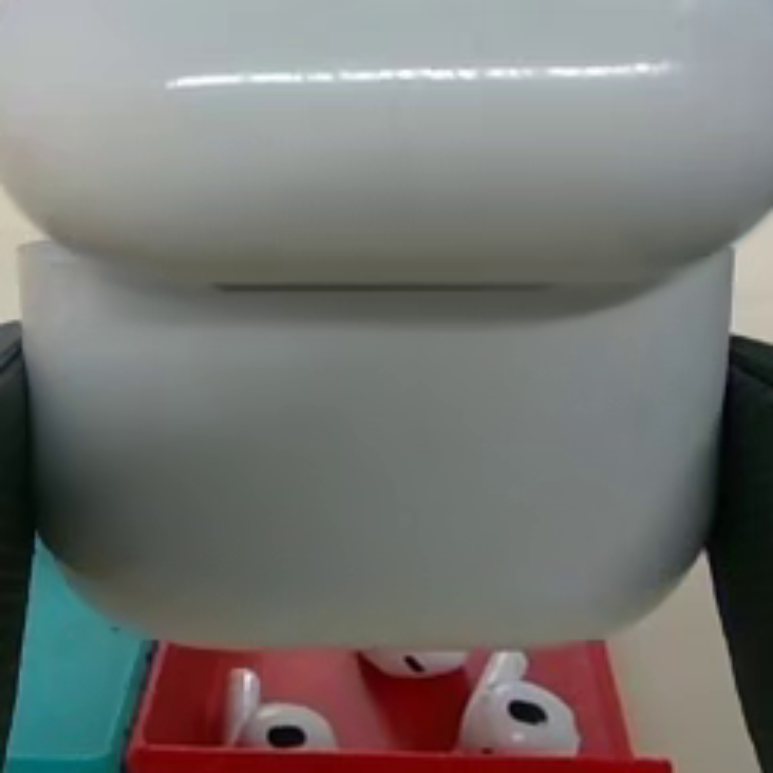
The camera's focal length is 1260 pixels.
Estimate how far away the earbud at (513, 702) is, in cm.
21.2
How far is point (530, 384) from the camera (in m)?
0.08
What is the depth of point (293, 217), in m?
0.08
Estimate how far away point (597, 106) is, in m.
0.07
